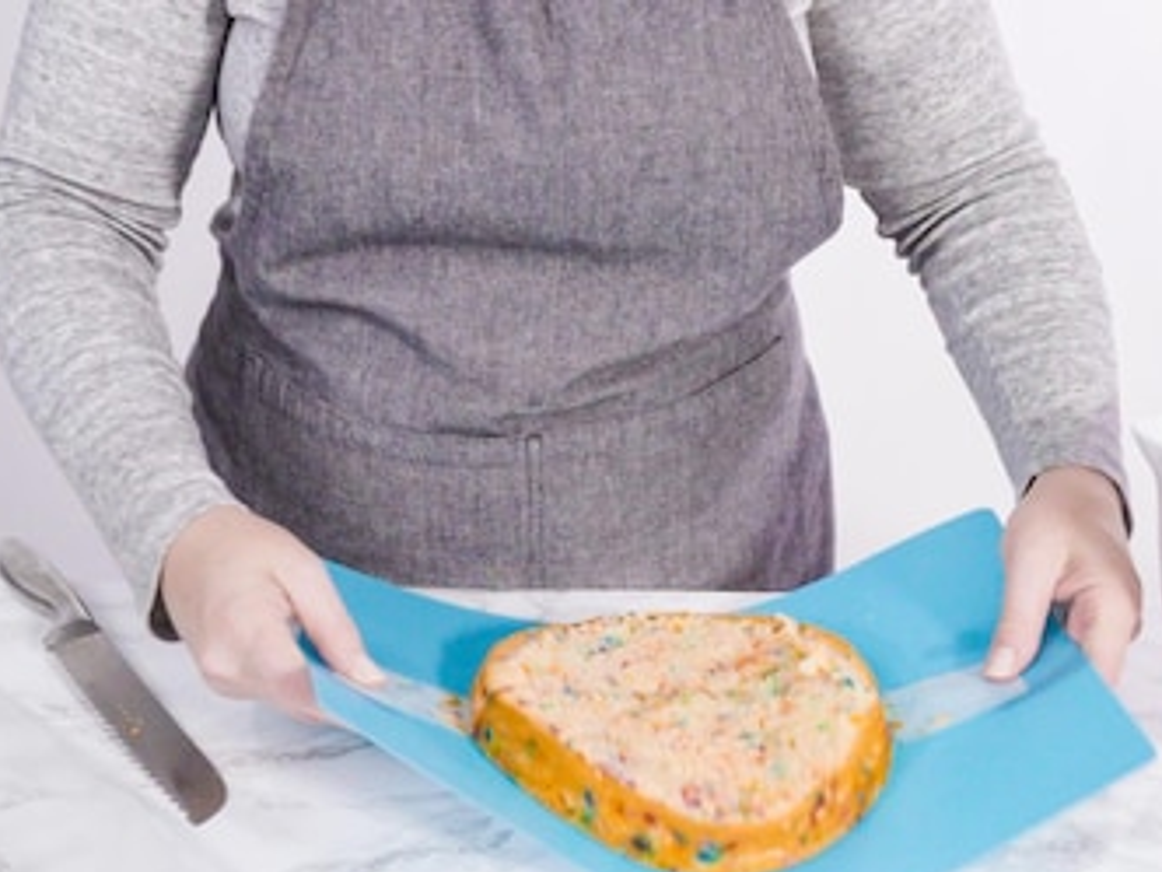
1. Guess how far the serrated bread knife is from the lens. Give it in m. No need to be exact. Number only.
1.7
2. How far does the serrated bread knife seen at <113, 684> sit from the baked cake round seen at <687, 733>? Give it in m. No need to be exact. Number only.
0.3
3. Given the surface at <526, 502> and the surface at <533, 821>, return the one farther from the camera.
surface at <526, 502>
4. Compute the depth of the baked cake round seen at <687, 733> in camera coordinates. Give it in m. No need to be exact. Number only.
1.6
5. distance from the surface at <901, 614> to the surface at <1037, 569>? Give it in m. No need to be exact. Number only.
0.1
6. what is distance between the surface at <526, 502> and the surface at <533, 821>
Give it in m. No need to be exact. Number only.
0.5
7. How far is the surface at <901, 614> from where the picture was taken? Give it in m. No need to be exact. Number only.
1.8
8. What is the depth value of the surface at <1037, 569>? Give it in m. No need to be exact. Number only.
1.7
